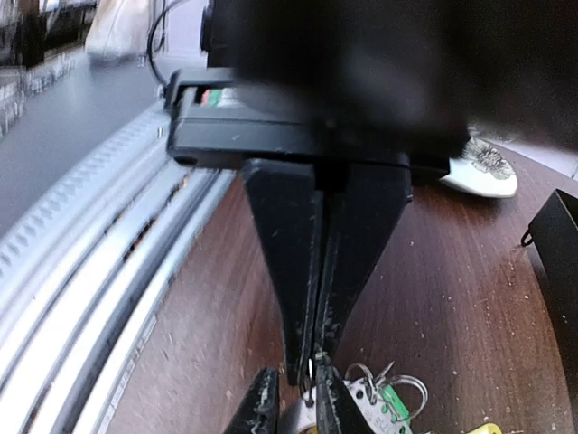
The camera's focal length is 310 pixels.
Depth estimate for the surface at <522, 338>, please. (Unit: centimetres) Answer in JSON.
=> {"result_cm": 18.4}
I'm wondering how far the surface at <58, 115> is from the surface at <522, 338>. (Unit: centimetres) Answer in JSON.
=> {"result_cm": 56.8}
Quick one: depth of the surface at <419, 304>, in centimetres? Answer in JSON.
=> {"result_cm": 20.0}
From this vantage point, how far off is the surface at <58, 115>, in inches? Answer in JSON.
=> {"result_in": 12.4}
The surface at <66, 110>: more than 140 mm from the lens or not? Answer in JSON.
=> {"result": true}
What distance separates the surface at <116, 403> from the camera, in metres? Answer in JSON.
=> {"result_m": 0.121}
